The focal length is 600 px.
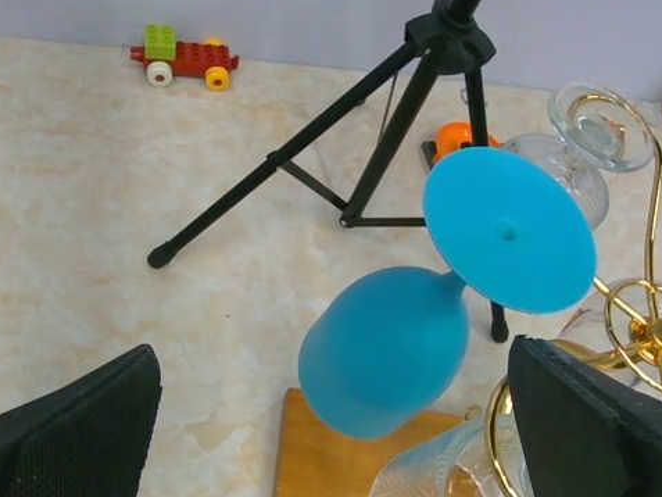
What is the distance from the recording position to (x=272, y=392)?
1.745 feet

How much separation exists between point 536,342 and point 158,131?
587 millimetres

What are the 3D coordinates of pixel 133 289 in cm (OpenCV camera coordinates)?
(-17.9, 3.8, 54.8)

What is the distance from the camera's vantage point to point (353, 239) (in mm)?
652

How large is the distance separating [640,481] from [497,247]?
0.483 ft

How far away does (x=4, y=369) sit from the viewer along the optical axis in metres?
0.479

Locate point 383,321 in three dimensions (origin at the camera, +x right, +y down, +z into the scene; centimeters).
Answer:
(2.6, 3.6, 29.3)

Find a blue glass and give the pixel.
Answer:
(382, 346)

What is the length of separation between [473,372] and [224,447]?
10.28 inches

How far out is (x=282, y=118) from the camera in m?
0.720

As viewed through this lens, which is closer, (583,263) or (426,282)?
(583,263)

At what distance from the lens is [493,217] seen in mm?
233

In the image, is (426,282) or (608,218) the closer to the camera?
(426,282)

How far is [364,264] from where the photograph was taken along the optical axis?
2.090ft

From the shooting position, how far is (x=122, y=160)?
622 mm

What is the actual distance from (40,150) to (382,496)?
19.98 inches

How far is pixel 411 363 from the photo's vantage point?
29.4 cm

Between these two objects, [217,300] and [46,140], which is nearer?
[217,300]
